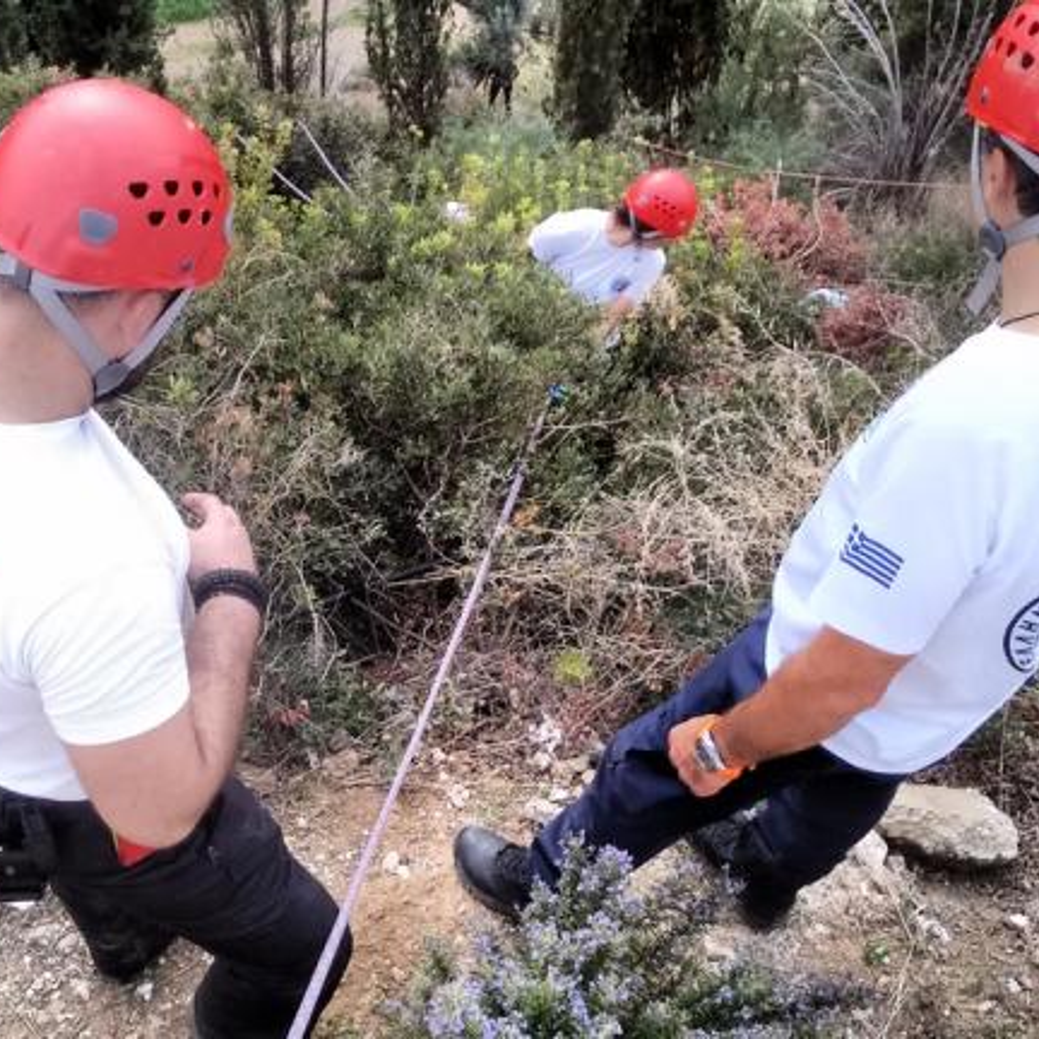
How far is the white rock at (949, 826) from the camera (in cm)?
299.4
